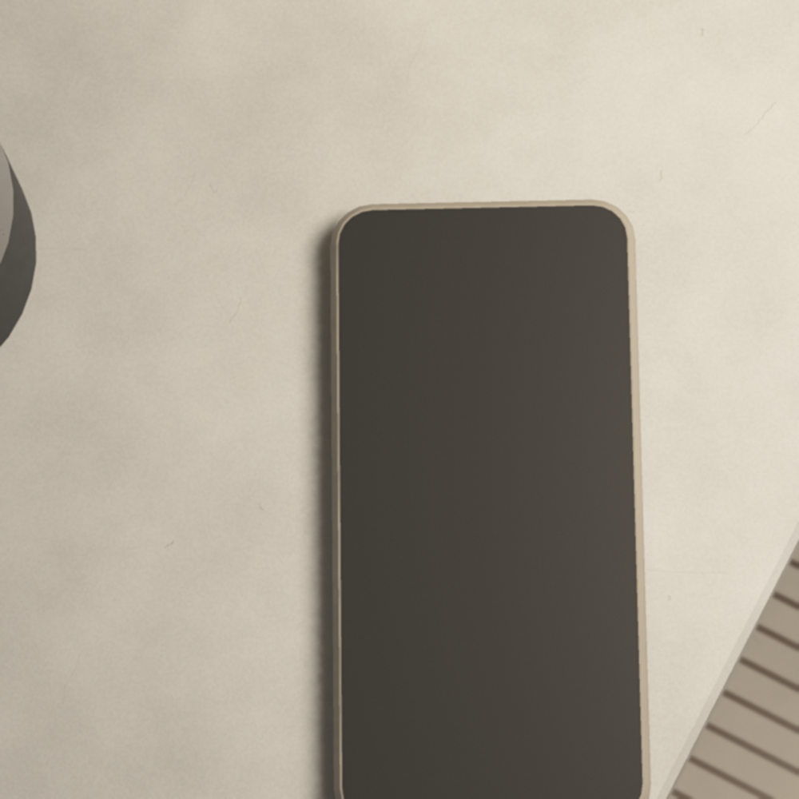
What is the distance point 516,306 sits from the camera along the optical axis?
0.836m

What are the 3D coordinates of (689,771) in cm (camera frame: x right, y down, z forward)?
(14.5, 18.5, 172.1)

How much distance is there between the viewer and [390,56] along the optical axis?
86.1 centimetres

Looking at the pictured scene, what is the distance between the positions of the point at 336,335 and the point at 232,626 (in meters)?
0.075

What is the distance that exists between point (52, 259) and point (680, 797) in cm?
92.4

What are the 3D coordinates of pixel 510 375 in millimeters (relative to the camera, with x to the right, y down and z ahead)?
(27, -6, 832)

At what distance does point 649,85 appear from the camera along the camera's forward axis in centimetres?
85.7

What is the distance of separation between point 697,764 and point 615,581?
91.8 centimetres

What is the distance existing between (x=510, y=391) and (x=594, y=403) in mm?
20

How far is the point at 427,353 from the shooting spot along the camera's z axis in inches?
32.84

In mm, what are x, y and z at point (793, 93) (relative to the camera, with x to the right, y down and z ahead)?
(97, -76, 855)

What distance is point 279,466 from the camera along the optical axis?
837mm

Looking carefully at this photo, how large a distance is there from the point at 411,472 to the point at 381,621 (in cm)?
3.7

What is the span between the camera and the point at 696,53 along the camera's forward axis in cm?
85.9

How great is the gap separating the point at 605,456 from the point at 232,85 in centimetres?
13.4

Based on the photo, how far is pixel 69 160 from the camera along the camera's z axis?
2.815 ft

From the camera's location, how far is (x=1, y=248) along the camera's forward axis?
31.78 inches

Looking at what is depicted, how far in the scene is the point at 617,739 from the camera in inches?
31.88
